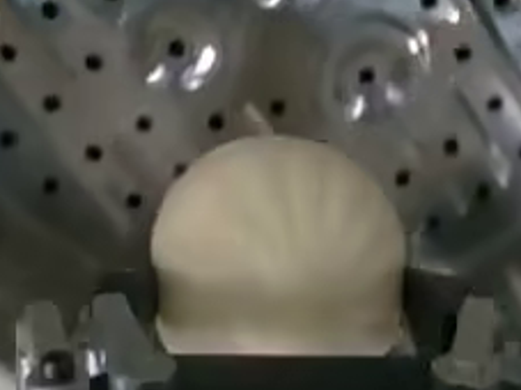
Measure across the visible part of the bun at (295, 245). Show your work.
Real size ≈ 7.8 cm
Edge pixels: (150, 245), (405, 245)
Size in the image = 405 - 150 = 255 px
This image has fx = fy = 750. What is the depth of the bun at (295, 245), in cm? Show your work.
Distance from the camera = focal length · real size / size in the image = 750 · 7.8 / 255 = 22.9 cm
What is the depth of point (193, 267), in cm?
22.0
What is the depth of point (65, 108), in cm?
28.5
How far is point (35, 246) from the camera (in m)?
0.275
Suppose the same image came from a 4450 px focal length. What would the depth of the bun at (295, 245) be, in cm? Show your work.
Distance from the camera = focal length · real size / size in the image = 4450 · 7.8 / 255 = 136.1 cm
